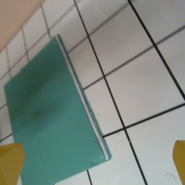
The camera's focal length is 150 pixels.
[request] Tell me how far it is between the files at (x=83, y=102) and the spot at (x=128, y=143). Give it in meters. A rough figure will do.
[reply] 0.11 meters
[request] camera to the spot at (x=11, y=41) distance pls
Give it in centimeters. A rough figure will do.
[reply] 51 centimeters
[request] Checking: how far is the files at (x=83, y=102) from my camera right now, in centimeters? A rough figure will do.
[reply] 30 centimeters
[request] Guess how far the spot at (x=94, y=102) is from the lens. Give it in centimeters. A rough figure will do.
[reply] 29 centimeters
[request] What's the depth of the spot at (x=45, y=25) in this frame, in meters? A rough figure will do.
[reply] 0.41 meters
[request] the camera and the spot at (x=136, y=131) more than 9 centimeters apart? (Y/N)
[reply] Y
